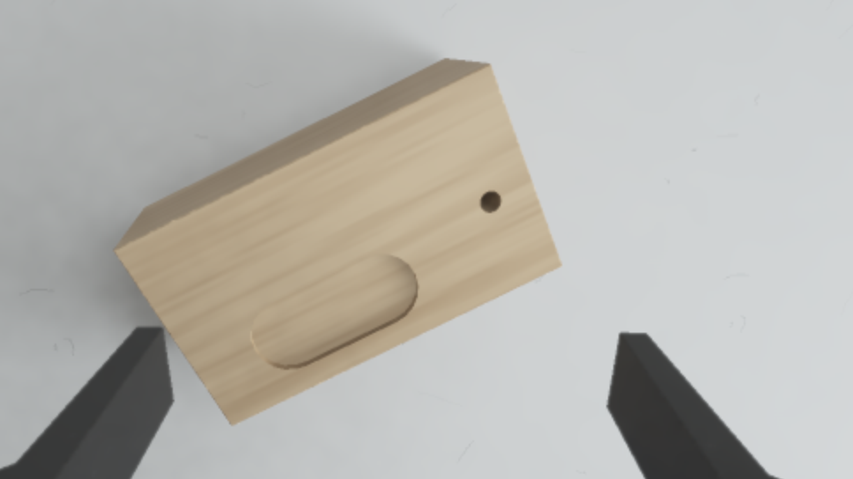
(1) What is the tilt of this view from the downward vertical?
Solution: 21 deg
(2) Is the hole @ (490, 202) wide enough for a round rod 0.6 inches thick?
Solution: no
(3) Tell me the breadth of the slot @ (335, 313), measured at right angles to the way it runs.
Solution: 1.2 inches
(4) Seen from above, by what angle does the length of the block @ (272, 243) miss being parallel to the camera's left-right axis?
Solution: 23 deg
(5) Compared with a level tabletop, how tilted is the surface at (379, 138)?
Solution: 0 deg
